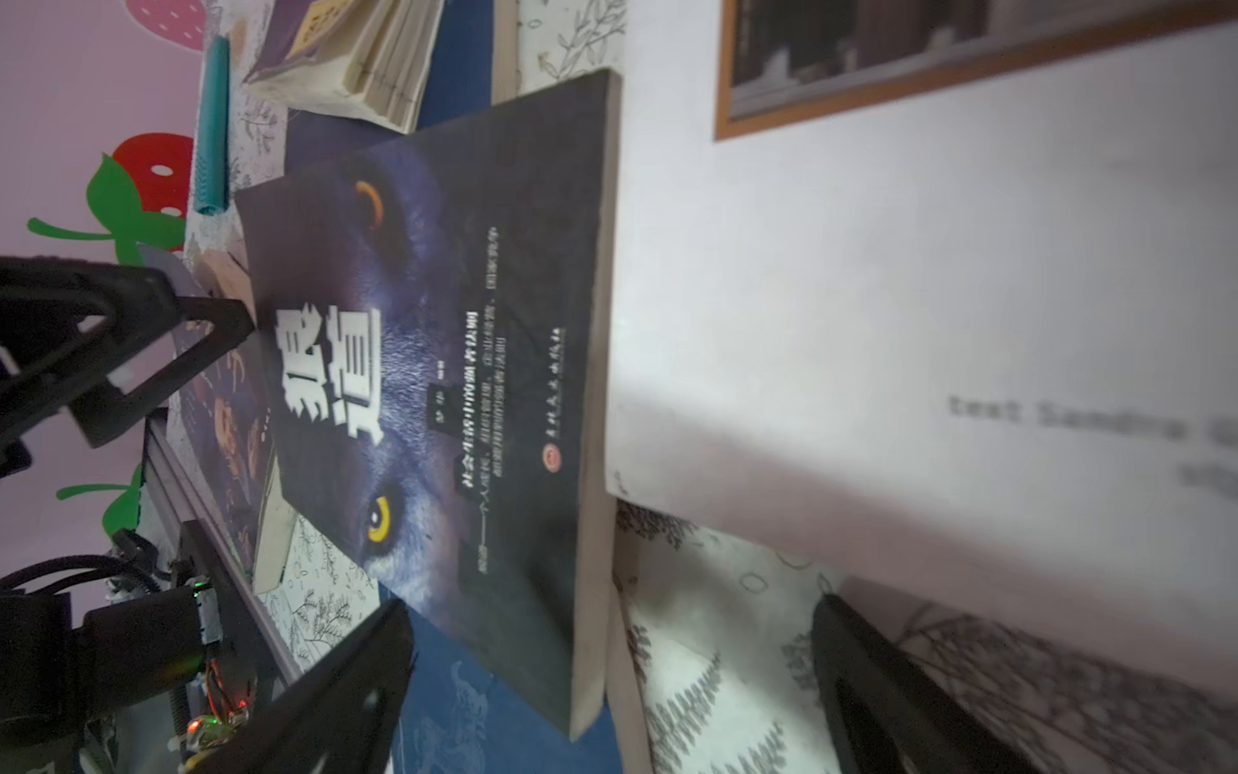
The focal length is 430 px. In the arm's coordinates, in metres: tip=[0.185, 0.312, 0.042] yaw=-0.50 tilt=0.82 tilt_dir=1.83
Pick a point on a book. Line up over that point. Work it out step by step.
Book: pixel (432, 248)
Spot straight below the gripper: (674, 581)
Error right in the picture ≈ -0.064 m
Error up in the picture ≈ 0.092 m
Picture right, in the arm's axes = (cos(yaw), sin(yaw)) = (cos(-0.50), sin(-0.50)) = (0.878, -0.479)
Picture up, in the arm's axes = (-sin(yaw), cos(yaw)) = (0.479, 0.878)
Move = error right · picture right + error up · picture up = -0.064 · (0.878, -0.479) + 0.092 · (0.479, 0.878) = (-0.012, 0.111) m
Target = tip + move = (0.185, 0.312) + (-0.012, 0.111) = (0.173, 0.423) m
Length of the move = √((-0.012)² + 0.111²) = 0.112 m
Lined up to begin with (within 0.02 m)? 0.112 ≥ 0.02, so no
